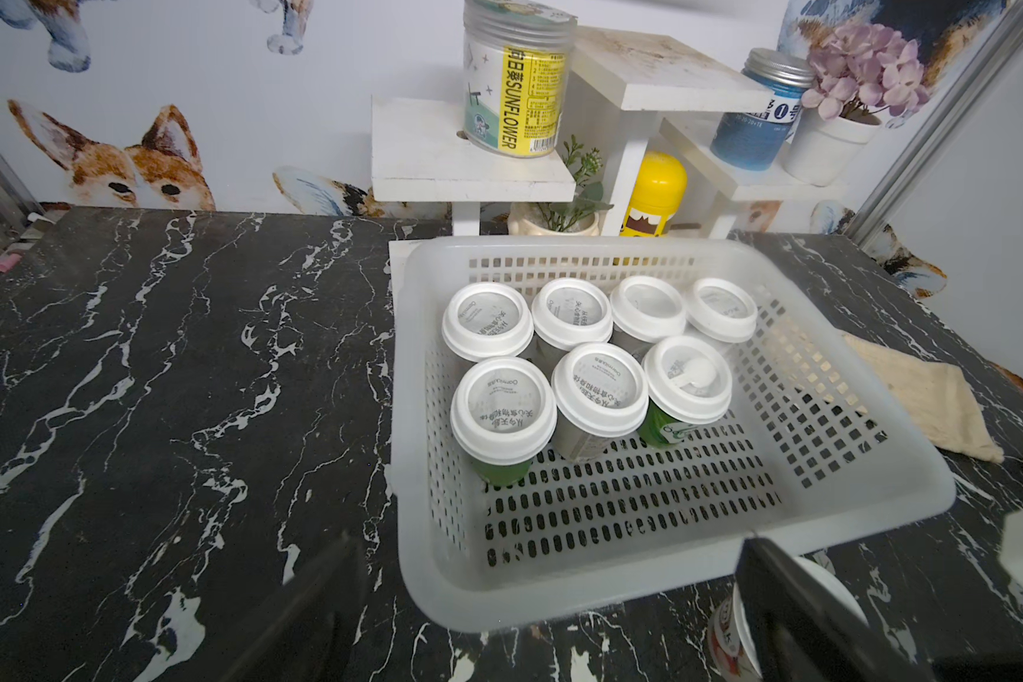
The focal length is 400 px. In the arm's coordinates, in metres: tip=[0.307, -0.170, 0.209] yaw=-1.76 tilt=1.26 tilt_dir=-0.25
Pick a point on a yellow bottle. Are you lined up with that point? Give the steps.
Yellow bottle: pixel (663, 179)
Spot straight below the gripper: (492, 678)
Error right in the image ≈ 0.132 m
Error up in the image ≈ 0.374 m
Image right, in the arm's axes = (cos(yaw), sin(yaw)) = (cos(-1.76), sin(-1.76)) = (-0.188, -0.982)
Image up, in the arm's axes = (-sin(yaw), cos(yaw)) = (0.982, -0.188)
Move = error right × image right + error up × image up = 0.132 × (-0.188, -0.982) + 0.374 × (0.982, -0.188) = (0.342, -0.200) m
Target = tip + move = (0.307, -0.170) + (0.342, -0.200) = (0.649, -0.370) m
Length of the move = √(0.342² + (-0.200)²) = 0.396 m
Lined up (within 0.02 m)? 0.396 ≥ 0.02, so no
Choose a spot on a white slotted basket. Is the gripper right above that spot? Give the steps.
White slotted basket: pixel (816, 467)
Spot straight below the gripper: (492, 678)
Error right in the image ≈ 0.259 m
Error up in the image ≈ 0.131 m
Image right, in the arm's axes = (cos(yaw), sin(yaw)) = (cos(-1.76), sin(-1.76)) = (-0.188, -0.982)
Image up, in the arm's axes = (-sin(yaw), cos(yaw)) = (0.982, -0.188)
Move = error right × image right + error up × image up = 0.259 × (-0.188, -0.982) + 0.131 × (0.982, -0.188) = (0.080, -0.279) m
Target = tip + move = (0.307, -0.170) + (0.080, -0.279) = (0.387, -0.449) m
Length of the move = √(0.080² + (-0.279)²) = 0.290 m
Lined up (within 0.02 m)? 0.290 ≥ 0.02, so no
